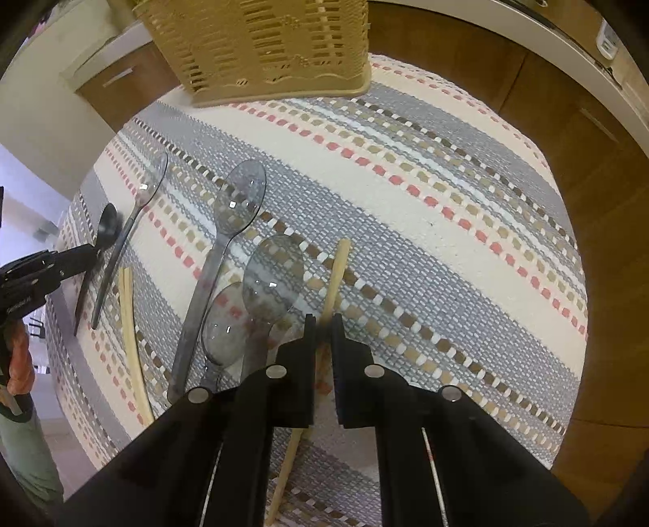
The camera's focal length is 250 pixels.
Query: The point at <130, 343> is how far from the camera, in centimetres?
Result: About 13.8 centimetres.
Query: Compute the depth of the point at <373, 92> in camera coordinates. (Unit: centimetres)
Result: That's 17.9 centimetres.
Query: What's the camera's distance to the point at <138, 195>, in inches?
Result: Looks like 7.1 inches.
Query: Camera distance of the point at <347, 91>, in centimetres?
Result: 17.6 centimetres from the camera.
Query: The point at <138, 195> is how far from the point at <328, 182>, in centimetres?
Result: 17.8 centimetres or so.
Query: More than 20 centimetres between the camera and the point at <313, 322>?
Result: No
